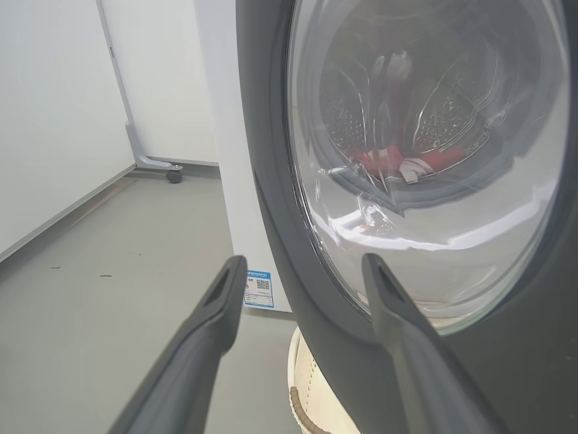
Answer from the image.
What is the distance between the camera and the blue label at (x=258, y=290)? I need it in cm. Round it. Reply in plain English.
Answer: Along the camera's viewing axis, the blue label at (x=258, y=290) is 56 cm out.
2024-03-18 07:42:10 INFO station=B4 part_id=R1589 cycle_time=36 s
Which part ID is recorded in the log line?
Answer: The part ID recorded is R1589.
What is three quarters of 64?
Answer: It is 48.
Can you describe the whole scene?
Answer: A front-loading washing machine with a dark front and a white side fills the right of the view, and red and white items can be seen through its door. A pale basket sits on the grey floor below it, and white panels stand at the left, with a caster wheel near the floor. Two dark gripper fingers reach in from the bottom.
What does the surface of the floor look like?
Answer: The floor is a smooth, plain grey with a few small dark marks on it.
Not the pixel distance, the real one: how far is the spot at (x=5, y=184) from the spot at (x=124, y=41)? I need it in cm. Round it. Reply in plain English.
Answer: The segment joining the spot at (x=5, y=184) and the spot at (x=124, y=41) has a length of 56 cm.
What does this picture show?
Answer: A gripper's two dark fingers are in front of a washing machine with a round, clear door and something red and white inside.
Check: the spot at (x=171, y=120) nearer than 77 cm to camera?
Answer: no
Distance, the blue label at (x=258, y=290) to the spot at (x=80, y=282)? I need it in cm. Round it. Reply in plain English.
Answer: Straight-line distance, the blue label at (x=258, y=290) to the spot at (x=80, y=282): 47 cm.
